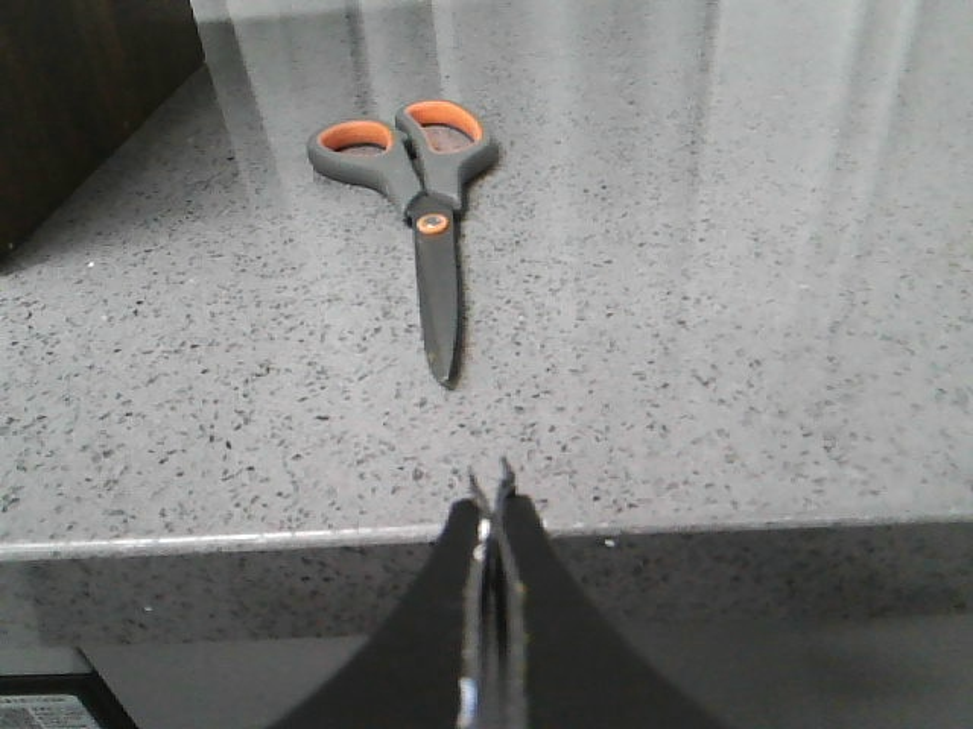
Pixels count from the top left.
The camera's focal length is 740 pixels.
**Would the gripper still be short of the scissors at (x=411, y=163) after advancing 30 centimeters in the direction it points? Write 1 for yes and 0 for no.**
0

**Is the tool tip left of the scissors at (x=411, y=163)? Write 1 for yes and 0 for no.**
0

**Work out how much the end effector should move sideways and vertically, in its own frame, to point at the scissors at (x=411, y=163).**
3.0 centimeters left, 3.5 centimeters up

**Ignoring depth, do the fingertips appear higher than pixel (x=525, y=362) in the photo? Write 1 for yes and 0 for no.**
0

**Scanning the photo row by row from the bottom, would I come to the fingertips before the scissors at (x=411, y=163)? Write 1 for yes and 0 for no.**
1

